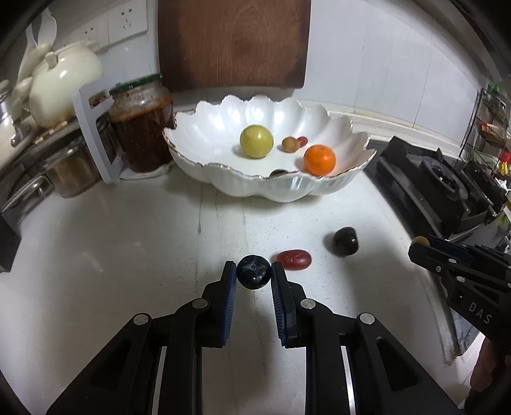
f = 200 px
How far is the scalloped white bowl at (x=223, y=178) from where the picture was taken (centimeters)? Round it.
17 cm
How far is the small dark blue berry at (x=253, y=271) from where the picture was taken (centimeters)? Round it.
12 cm
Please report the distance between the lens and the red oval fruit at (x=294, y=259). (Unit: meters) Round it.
0.17 m
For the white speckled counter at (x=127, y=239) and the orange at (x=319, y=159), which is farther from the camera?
the orange
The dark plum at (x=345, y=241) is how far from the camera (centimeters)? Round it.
17 cm
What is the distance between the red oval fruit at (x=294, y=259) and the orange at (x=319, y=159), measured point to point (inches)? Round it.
5 in
